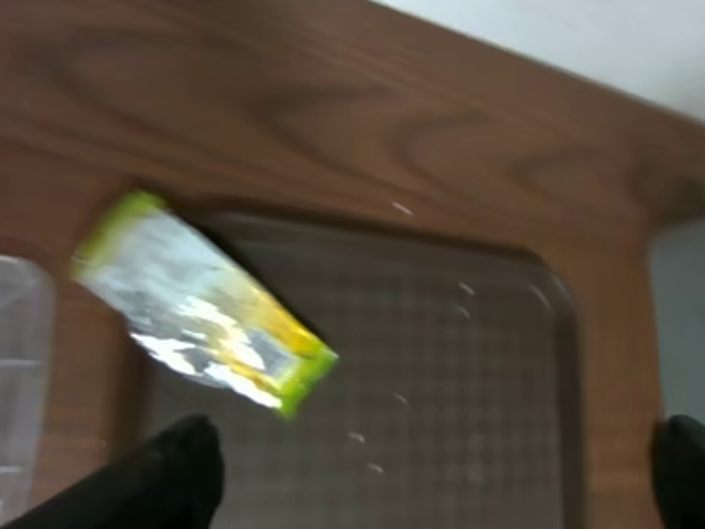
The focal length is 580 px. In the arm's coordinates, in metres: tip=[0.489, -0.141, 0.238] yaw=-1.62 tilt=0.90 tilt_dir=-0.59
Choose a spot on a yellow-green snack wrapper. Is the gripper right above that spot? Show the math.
Yellow-green snack wrapper: at (210, 323)
Where the gripper would land: (171, 420)
Gap right in the picture ≈ 0.008 m
Gap up in the picture ≈ 0.046 m
Picture right, in the arm's axes = (cos(yaw), sin(yaw)) = (cos(-1.62), sin(-1.62)) = (-0.049, -0.999)
Picture up, in the arm's axes = (-sin(yaw), cos(yaw)) = (0.999, -0.049)
Move = gap right × picture right + gap up × picture up = 0.008 × (-0.049, -0.999) + 0.046 × (0.999, -0.049) = (0.046, -0.010) m
Goal = tip + move = (0.489, -0.141) + (0.046, -0.010) = (0.535, -0.151) m
Distance to move = √(0.046² + (-0.010)²) = 0.047 m
Lined up (within 0.02 m)? 0.047 ≥ 0.02, so no
